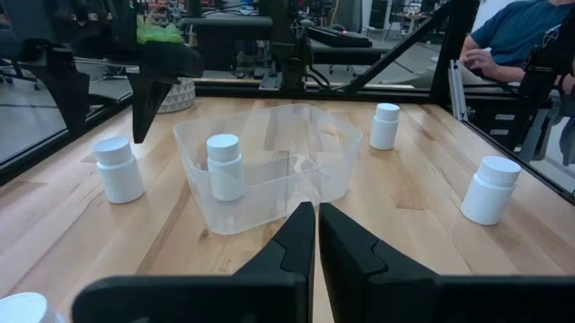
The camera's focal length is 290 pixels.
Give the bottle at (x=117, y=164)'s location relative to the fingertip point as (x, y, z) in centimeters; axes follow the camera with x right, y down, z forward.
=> (-20.6, -1.9, 21.8)
